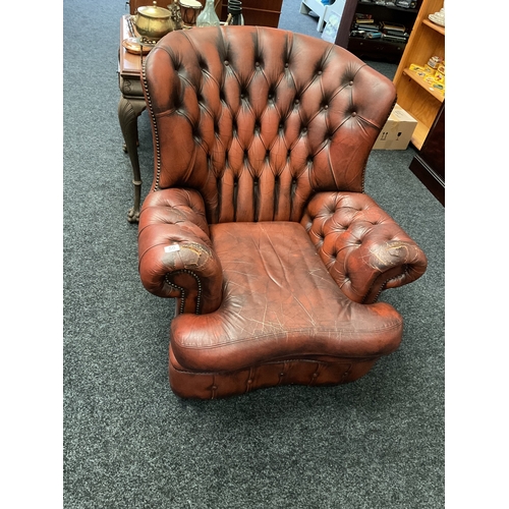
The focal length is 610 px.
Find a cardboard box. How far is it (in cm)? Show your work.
Position in the image: (396, 130)
Opposite edges: (384, 150), (407, 113)
Span in pixels = sqrt((407 - 384)^2 + (150 - 113)^2) = 44 px
Actual span: about 24.2 cm
Depth = focal length * actual span / span in pixels = 610 * 24.2 / 44 = 335.5 cm
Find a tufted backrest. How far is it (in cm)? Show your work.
Position in the image: (260, 118)
Opposite edges: (150, 110), (382, 126)
Span in pixels = sqrt((382 - 150)^2 + (126 - 110)^2) = 233 px
Actual span: about 77.2 cm
Depth = focal length * actual span / span in pixels = 610 * 77.2 / 233 = 202.1 cm
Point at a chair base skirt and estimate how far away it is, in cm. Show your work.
Position in the image: (265, 376)
Opposite edges: (171, 384), (371, 368)
Span in pixels = sqrt((371 - 171)^2 + (384 - 368)^2) = 201 px
Actual span: about 62.4 cm
Depth = focal length * actual span / span in pixels = 610 * 62.4 / 201 = 189.4 cm
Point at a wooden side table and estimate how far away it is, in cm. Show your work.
Position in the image: (130, 108)
Opposite edges: (126, 14), (136, 222)
Span in pixels = sqrt((136 - 126)^2 + (222 - 14)^2) = 208 px
Actual span: about 75.5 cm
Depth = focal length * actual span / span in pixels = 610 * 75.5 / 208 = 221.4 cm
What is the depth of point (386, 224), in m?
1.970
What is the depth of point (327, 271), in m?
2.012
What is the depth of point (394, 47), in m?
4.468
